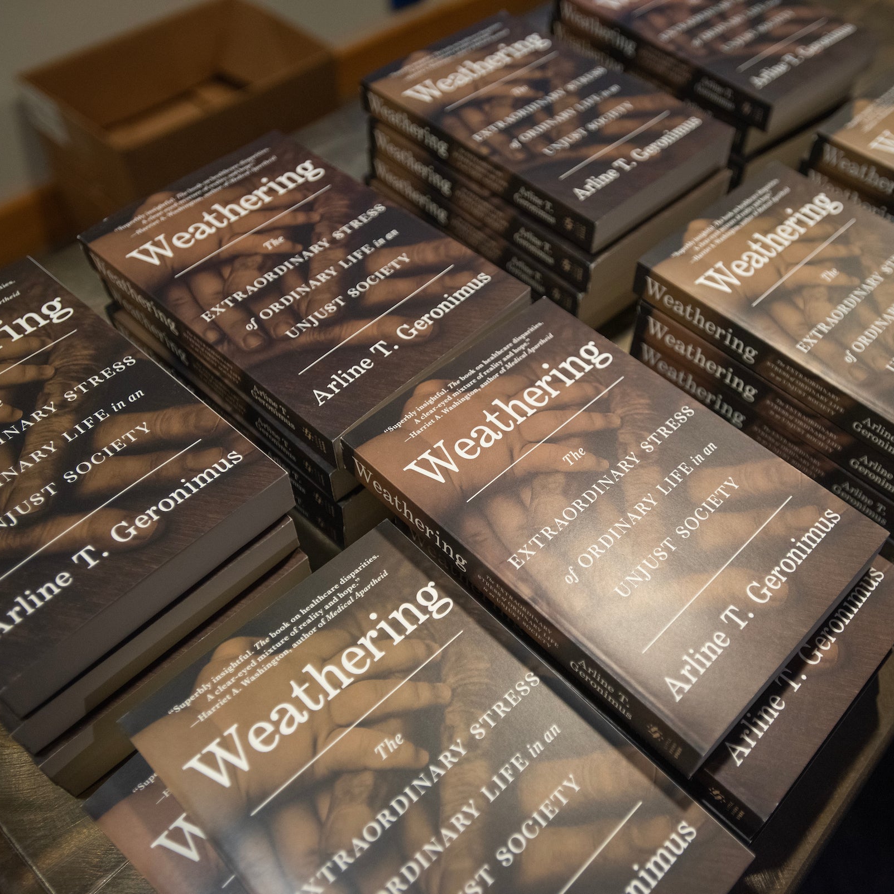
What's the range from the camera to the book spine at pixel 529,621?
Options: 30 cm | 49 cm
49 cm
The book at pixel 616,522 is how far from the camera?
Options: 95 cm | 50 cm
50 cm
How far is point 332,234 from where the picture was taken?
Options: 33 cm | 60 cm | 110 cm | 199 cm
60 cm
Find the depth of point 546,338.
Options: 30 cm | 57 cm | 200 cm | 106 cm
57 cm
